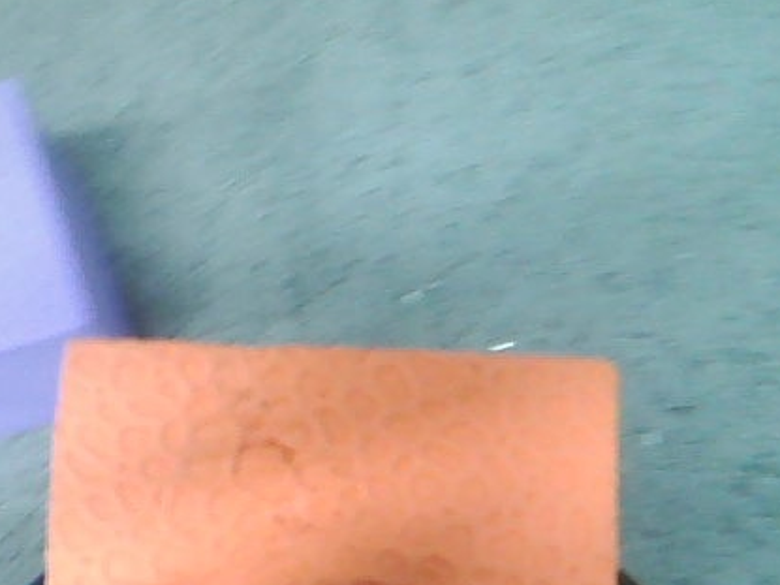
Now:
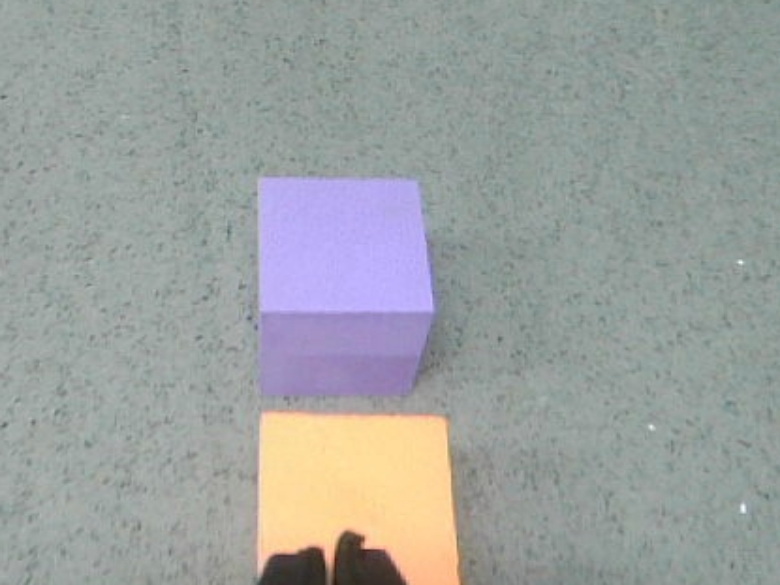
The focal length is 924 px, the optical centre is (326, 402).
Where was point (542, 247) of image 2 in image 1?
[296, 91]
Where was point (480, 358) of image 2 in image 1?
[235, 305]
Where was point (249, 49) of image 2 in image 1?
out of view
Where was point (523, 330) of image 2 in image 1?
[290, 240]
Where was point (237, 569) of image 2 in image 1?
out of view
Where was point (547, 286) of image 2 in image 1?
[315, 156]
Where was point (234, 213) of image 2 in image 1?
out of view
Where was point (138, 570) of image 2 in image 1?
out of view
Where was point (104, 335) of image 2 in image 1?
out of view
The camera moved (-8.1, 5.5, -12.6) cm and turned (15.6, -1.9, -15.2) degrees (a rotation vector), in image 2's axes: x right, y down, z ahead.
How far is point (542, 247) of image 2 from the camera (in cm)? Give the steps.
In image 1: (296, 91)
Lens distortion: small
Corrected for the turn = (296, 91) rotated by (-15.6, 1.9, 15.2) degrees = (373, 357)
Parallax in x = 373 - 542 = -169 px
Pixels from centre = 373 - 326 = 47 px
Depth = (focal length * move right - pixels from centre * move ahead) / parallax = (924 * (-8.1) - 47 * (-12.6)) / (-169) = (-7484.4 - (-592.2)) / (-169) = -6892.2 / (-169) = 40.8 cm
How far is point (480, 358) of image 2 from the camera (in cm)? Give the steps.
In image 1: (235, 305)
Lens distortion: small
Corrected for the turn = (235, 305) rotated by (-15.6, 1.9, 15.2) degrees = (260, 539)
Parallax in x = 260 - 480 = -220 px
Pixels from centre = 260 - 326 = -66 px
Depth = (focal length * move right - pixels from centre * move ahead) / parallax = (924 * (-8.1) - (-66) * (-12.6)) / (-220) = (-7484.4 - 831.6) / (-220) = -8316 / (-220) = 37.8 cm
